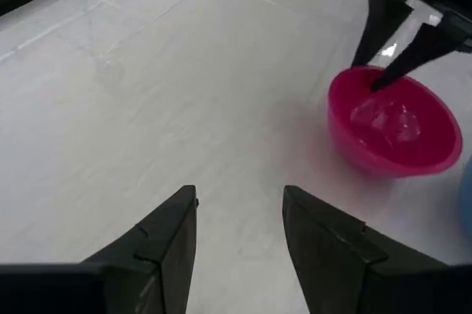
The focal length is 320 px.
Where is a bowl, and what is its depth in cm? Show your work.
Position in the image: (395, 132)
Endpoints: (328, 121), (455, 121)
Size in the image = 455 − 328 = 127 px
Actual size ≈ 11.4 cm
Distance from the camera = focal length × actual size ÷ size in the image = 320 × 11.4 ÷ 127 = 28.7 cm
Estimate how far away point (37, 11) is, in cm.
35.8
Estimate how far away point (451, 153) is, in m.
0.252
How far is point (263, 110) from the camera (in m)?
0.325
